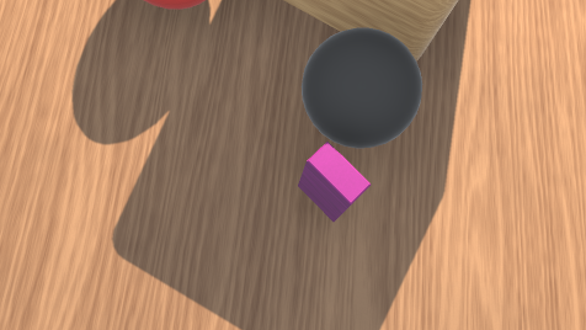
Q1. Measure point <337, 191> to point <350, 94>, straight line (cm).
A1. roughly 4.9 centimeters

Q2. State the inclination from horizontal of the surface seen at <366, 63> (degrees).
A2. roughly 8 degrees

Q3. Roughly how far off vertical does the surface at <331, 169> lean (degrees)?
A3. roughly 90 degrees

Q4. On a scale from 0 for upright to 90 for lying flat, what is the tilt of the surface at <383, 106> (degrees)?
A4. roughly 52 degrees

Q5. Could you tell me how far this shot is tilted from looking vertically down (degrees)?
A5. roughly 15 degrees

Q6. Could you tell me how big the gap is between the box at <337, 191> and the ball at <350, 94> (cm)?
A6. roughly 1.2 centimeters

